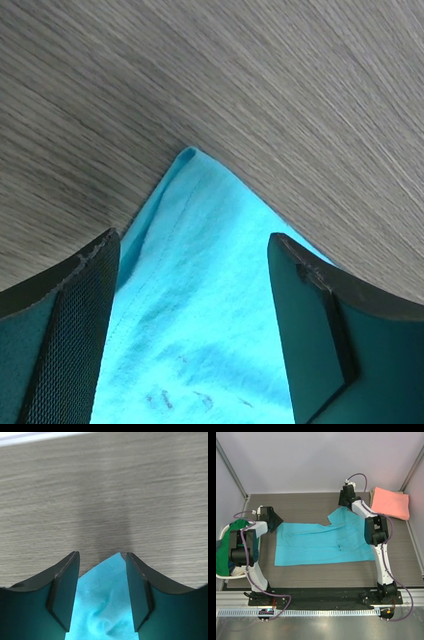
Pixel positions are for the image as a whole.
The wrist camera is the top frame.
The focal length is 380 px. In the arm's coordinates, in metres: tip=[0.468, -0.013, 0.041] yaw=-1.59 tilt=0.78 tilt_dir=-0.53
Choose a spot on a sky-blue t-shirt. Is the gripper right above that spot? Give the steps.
Sky-blue t-shirt: pixel (195, 289)
Spot straight below the gripper: (173, 225)
Error right in the picture ~ 0.011 m
Error up in the picture ~ -0.035 m
Picture right, in the arm's axes = (cos(yaw), sin(yaw)) = (cos(-1.59), sin(-1.59)) = (-0.019, -1.000)
Picture up, in the arm's axes = (-sin(yaw), cos(yaw)) = (1.000, -0.019)
Move = error right * picture right + error up * picture up = 0.011 * (-0.019, -1.000) + (-0.035) * (1.000, -0.019) = (-0.035, -0.010) m
Target = tip + move = (0.468, -0.013) + (-0.035, -0.010) = (0.433, -0.023) m
Length of the move = sqrt((-0.035)**2 + (-0.010)**2) = 0.036 m
Lined up (within 0.02 m)? 0.036 >= 0.02, so no
